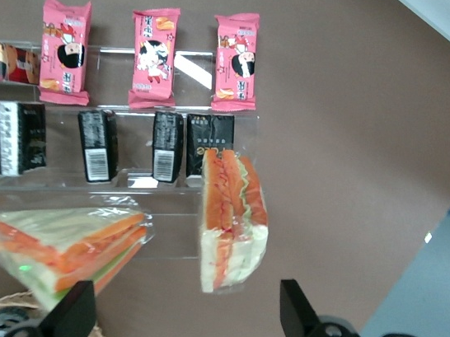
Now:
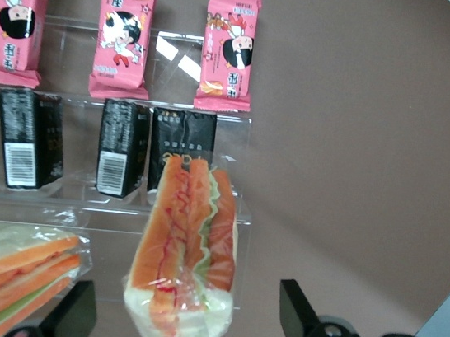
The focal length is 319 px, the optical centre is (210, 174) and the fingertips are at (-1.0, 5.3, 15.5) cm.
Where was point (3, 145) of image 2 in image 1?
[84, 151]
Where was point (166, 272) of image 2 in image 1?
[225, 220]
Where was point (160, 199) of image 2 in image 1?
[209, 179]
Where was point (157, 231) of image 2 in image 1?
[213, 198]
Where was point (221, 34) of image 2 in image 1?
[229, 51]
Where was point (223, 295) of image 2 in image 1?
[263, 228]
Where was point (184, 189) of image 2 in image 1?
[222, 171]
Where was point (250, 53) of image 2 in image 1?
[253, 65]
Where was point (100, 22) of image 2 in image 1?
[135, 50]
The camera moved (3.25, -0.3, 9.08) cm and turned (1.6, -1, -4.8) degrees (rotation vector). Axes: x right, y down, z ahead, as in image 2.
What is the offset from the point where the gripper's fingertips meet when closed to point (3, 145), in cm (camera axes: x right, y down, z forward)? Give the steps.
In image 1: (84, 151)
Lens distortion: small
Without the rotation = (84, 151) rotated by (-1.6, 1, 4.8) degrees = (93, 150)
Shift in x = 93 - 3 = 90 px
Pixels from centre = 93 - 210 = -117 px
Depth = (focal length × move right - pixels from centre × move ahead) / shift = (319 × 3.25 - (-117) × 9.08) / 90 = (1036.75 - (-1062.36)) / 90 = 2099.11 / 90 = 23.3 cm
Right of the camera ≈ -15.3 cm
Down from the camera ≈ -2.1 cm
From the fingertips = (right, down, depth) - fingertips = (-15.3, -2.1, 23.3) - (-1.0, 5.3, 15.5) = (-14.3, -7.4, 7.8) cm
Is that point where the fingertips would close? no
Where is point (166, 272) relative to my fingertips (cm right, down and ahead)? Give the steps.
In image 1: (225, 220)
Lens distortion: small
Without the rotation = (225, 220) rotated by (-1.6, 1, 4.8) degrees = (226, 231)
Shift in x = 226 - 166 = 60 px
Pixels from centre = 226 - 210 = 16 px
Depth = (focal length × move right - pixels from centre × move ahead) / shift = (319 × 3.25 - 16 × 9.08) / 60 = (1036.75 - 145.28) / 60 = 891.47 / 60 = 14.9 cm
Right of the camera = (x - centre x) × depth / focal length = (166 - 210) × 14.9 / 319 = -2.1 cm
Down from the camera = (y - centre y) × depth / focal length = (272 - 174) × 14.9 / 319 = 4.6 cm
From the fingertips = (right, down, depth) - fingertips = (-2.1, 4.6, 14.9) - (-1.0, 5.3, 15.5) = (-1.1, -0.7, -0.6) cm
Is that point where the fingertips would close? yes
